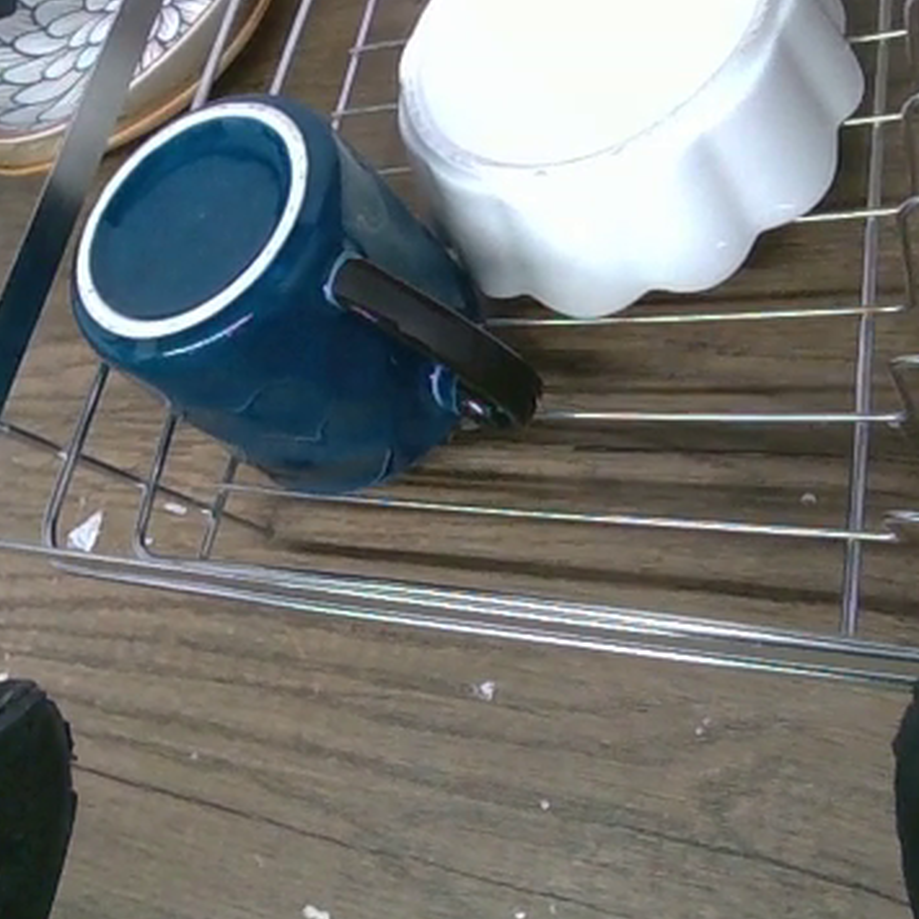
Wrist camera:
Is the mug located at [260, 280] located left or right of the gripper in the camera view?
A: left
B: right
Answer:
A
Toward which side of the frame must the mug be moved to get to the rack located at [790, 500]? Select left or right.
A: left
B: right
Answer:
B
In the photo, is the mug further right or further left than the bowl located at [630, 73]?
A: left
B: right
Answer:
A
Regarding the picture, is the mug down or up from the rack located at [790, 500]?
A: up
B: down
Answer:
A
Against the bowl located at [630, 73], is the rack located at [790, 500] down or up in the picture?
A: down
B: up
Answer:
A
